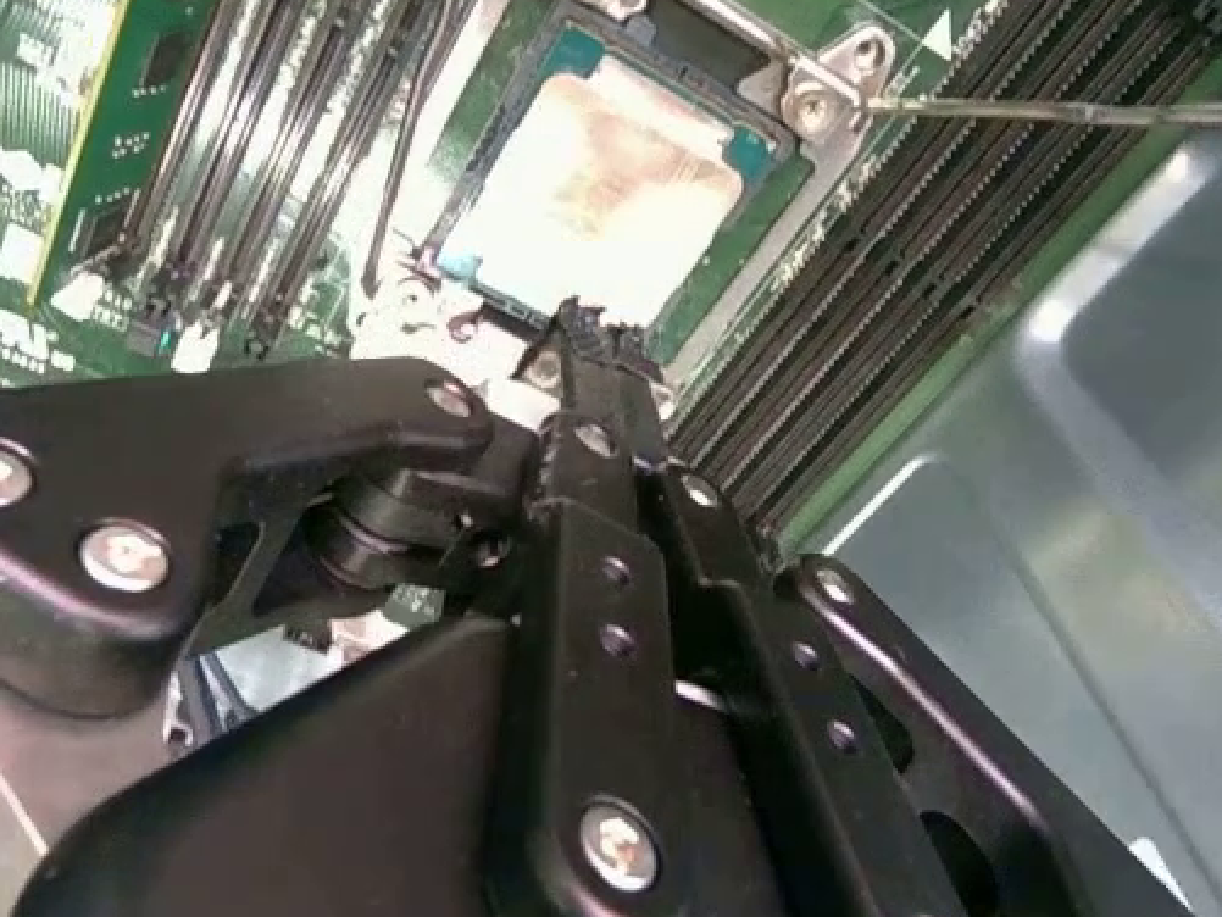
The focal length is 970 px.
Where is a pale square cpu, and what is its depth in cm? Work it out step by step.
Location: (598, 184)
Endpoints: (538, 308), (671, 93)
Size in pixels = sqrt((671 - 538)^2 + (308 - 93)^2) = 253 px
Actual size: about 4.8 cm
Depth = focal length * actual size / size in pixels = 970 * 4.8 / 253 = 18.4 cm
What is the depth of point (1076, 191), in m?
0.186
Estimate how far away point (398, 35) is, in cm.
17.1
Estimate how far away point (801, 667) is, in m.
0.092
